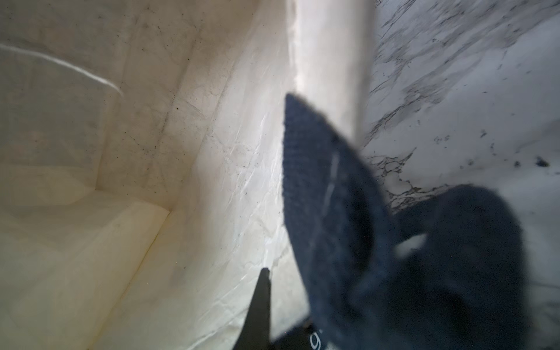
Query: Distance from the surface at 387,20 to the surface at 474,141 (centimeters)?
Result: 23.8 centimeters.
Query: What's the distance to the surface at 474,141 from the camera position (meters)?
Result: 0.134 meters.
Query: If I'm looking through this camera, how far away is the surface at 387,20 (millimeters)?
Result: 283 millimeters.
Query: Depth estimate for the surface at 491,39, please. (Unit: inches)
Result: 5.9 inches.
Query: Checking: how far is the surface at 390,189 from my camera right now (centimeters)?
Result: 17.4 centimeters.
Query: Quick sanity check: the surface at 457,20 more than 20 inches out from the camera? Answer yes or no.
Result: No.
